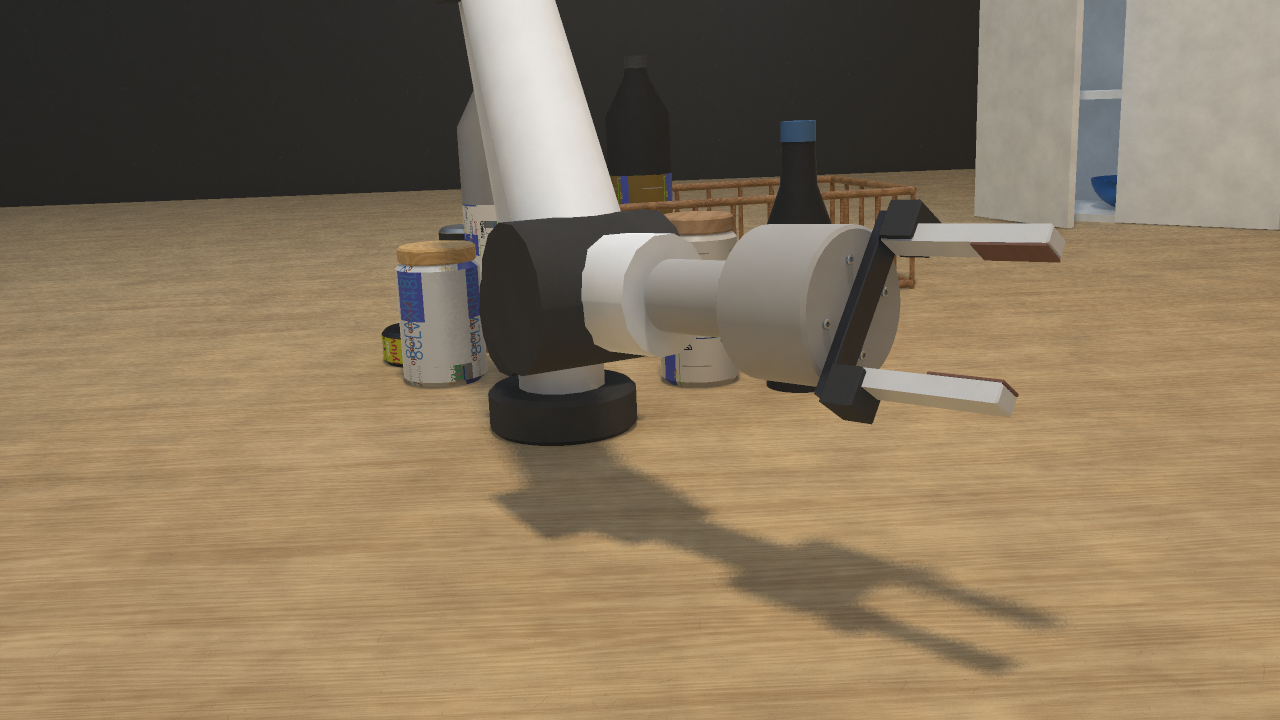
How far does the jar at (440,313) lie from the point of view of this shot?

About 104.0 cm.

Pixel (509,68) — depth?

About 76.6 cm.

Quick one: depth of pixel (690,316)?

About 59.8 cm.

At what distance from the camera does pixel (396,338) appear?

About 114.0 cm.

Please determine whether pixel (59,32) is closer to the camera than pixel (321,502).

No.

the depth at pixel (671,347)?

About 64.2 cm.

What distance separates pixel (59,32) from the jar at (440,313)?

About 305.4 cm.

Let me know the depth of pixel (447,585).

About 62.2 cm.

